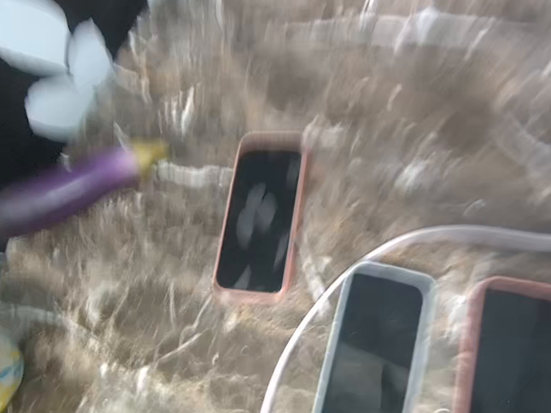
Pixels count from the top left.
Operator: Does the camera see the point at (386, 181) from a shorter distance than the point at (81, 117)?
Robot: yep
Operator: How far apart, point to point, are the point at (137, 121) and the point at (386, 181)?
Robot: 0.299 metres
Operator: Okay, the point at (137, 121) versus the point at (229, 376): which one's closer to the camera?
Robot: the point at (229, 376)
Operator: How far away does the point at (369, 145) sit from the point where this was shot?
Robot: 0.350 metres
Operator: How much distance separates the camera from the point at (356, 204)?
Robot: 0.335 metres
Operator: depth from camera for the point at (403, 237)
Robot: 0.307 metres
